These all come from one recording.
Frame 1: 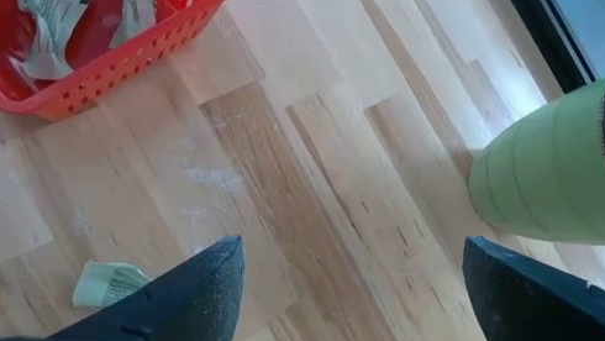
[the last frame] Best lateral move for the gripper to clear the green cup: left.
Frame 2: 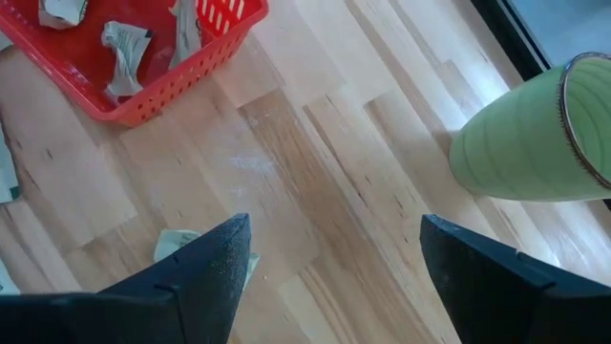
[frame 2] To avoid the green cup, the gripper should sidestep left.
